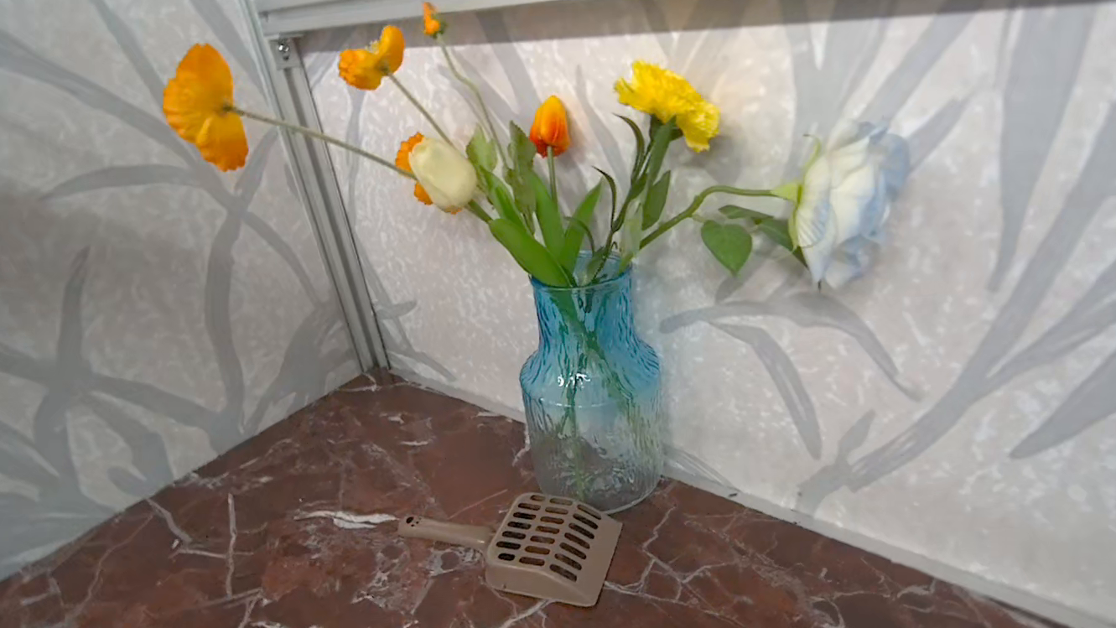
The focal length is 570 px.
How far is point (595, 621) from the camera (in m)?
0.42
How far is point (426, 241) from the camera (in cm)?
64.7
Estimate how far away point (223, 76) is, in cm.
36.6
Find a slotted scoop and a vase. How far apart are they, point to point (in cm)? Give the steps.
Slotted scoop: pixel (550, 546), depth ≈ 44.8 cm
Vase: pixel (589, 378), depth ≈ 46.9 cm
Offset across the image ≈ 12.7 cm
Depth offset = 46.9 - 44.8 = 2.1 cm
Distance = √(offset across the image² + depth offset²) = √(12.7² + 2.1²) = 12.9 cm
